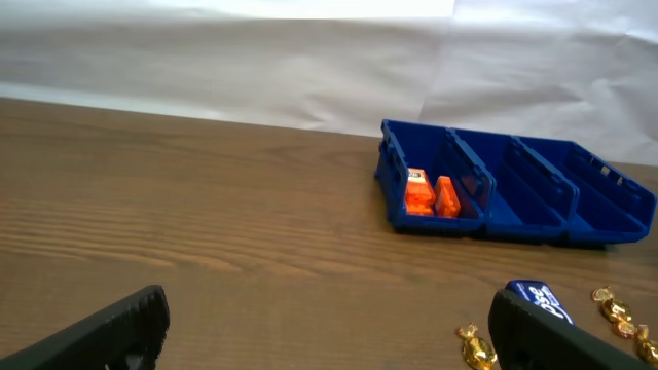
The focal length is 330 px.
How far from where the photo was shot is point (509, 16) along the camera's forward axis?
53.6 cm

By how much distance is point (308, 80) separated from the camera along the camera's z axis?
590mm

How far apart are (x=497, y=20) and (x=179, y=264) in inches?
23.28

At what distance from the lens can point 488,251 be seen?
392mm

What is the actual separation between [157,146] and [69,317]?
30.4 centimetres

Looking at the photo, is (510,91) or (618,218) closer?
(618,218)

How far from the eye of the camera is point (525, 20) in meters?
0.541

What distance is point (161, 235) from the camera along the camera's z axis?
13.77 inches

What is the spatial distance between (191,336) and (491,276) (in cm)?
30.1

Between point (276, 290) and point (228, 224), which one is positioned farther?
point (228, 224)

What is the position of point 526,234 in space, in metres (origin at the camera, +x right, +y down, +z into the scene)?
(0.244, 0.058, 0.393)

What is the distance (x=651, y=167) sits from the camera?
0.679 metres

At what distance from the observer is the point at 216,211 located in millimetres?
396

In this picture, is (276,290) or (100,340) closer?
(100,340)

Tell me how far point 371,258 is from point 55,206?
0.357 m

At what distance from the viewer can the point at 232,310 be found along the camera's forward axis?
0.284 metres

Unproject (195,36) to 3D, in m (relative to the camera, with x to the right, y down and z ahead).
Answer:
(-0.209, -0.249, 0.551)
